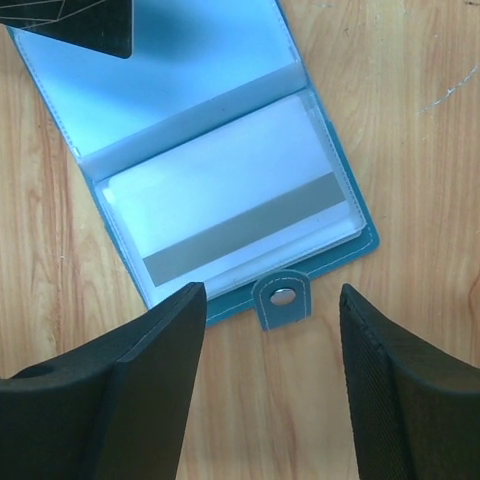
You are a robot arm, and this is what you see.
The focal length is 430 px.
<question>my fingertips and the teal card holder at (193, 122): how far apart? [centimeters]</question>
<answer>Distance is 7.5 centimeters.</answer>
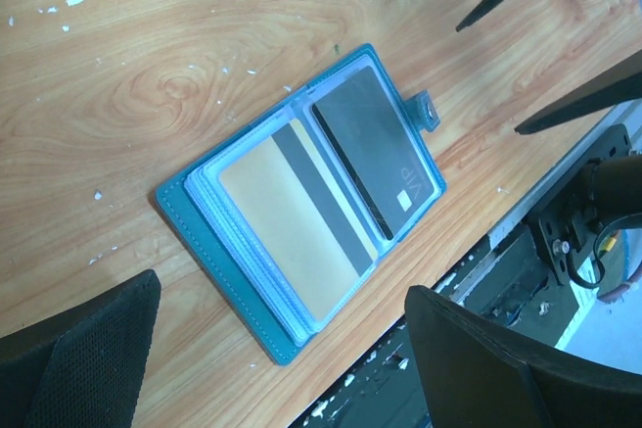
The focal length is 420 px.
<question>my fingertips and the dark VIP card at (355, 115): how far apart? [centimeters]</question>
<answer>Distance is 12.2 centimeters.</answer>
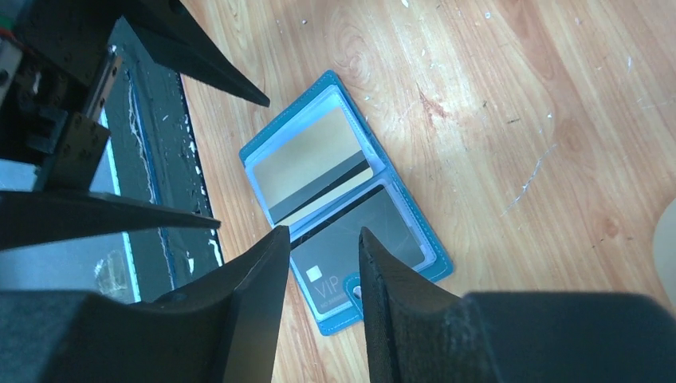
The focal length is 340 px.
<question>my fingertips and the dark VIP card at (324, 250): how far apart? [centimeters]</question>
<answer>Distance is 8.7 centimeters.</answer>
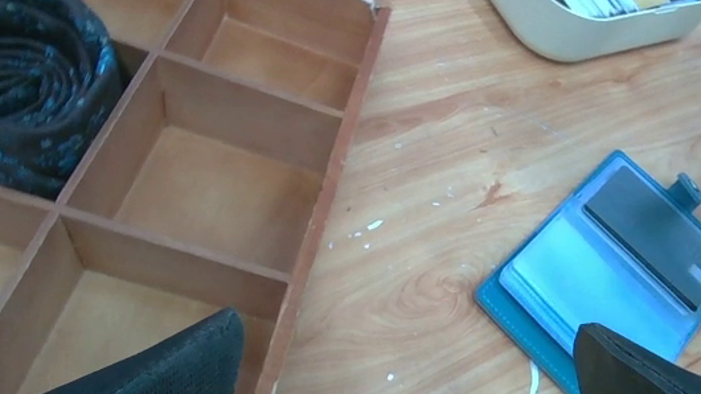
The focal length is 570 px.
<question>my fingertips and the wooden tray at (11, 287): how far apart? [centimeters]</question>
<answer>Distance is 13.1 centimeters.</answer>
